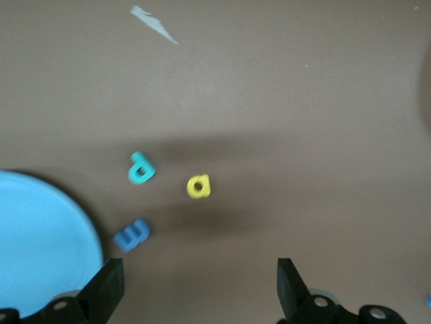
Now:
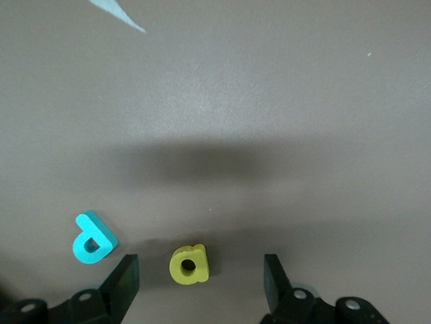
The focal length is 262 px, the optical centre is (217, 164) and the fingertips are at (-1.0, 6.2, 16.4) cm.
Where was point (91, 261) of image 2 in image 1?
[138, 183]
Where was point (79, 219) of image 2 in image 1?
[132, 156]
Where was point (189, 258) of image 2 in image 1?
[199, 181]
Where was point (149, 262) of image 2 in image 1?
[174, 185]
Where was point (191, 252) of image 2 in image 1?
[200, 178]
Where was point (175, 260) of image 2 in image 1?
[190, 182]
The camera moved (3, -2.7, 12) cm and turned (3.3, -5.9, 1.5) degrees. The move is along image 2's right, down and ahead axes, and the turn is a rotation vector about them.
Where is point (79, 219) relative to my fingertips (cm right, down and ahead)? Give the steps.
Match in image 1: (132, 156)
Lens distortion: small
Without the rotation = (132, 156) rotated by (-3.3, 5.9, -1.5) degrees = (161, 173)
Shift in x = 161 − 79 = 82 px
Pixels from centre = 161 − 217 = -56 px
Depth = (focal length × move right − pixels from centre × move ahead) / shift = (262 × 3 − (-56) × 12) / 82 = (786 − (-672)) / 82 = 1458 / 82 = 17.8 cm
Right of the camera = (x − centre x) × depth / focal length = (79 − 217) × 17.8 / 262 = -9.4 cm
Down from the camera = (y − centre y) × depth / focal length = (219 − 164) × 17.8 / 262 = 3.7 cm
Offset = (right, down, depth) − fingertips = (-9.4, 3.7, 17.8) − (-1.0, 6.2, 16.4) = (-8.4, -2.5, 1.4) cm
Between the fingers? no
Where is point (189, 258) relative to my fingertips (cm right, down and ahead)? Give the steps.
Match in image 1: (199, 181)
Lens distortion: small
Without the rotation = (199, 181) rotated by (-3.3, 5.9, -1.5) degrees = (227, 196)
Shift in y = 196 − 258 = -62 px
Pixels from centre = 196 − 164 = 32 px
Depth = (focal length × move down − pixels from centre × move ahead) / shift = (262 × (-2.7) − 32 × 12) / (-62) = (-707.4 − 384) / (-62) = -1091.4 / (-62) = 17.6 cm
Right of the camera = (x − centre x) × depth / focal length = (189 − 217) × 17.6 / 262 = -1.9 cm
Down from the camera = (y − centre y) × depth / focal length = (258 − 164) × 17.6 / 262 = 6.3 cm
Offset = (right, down, depth) − fingertips = (-1.9, 6.3, 17.6) − (-1.0, 6.2, 16.4) = (-0.9, 0.1, 1.2) cm
Between the fingers? maybe
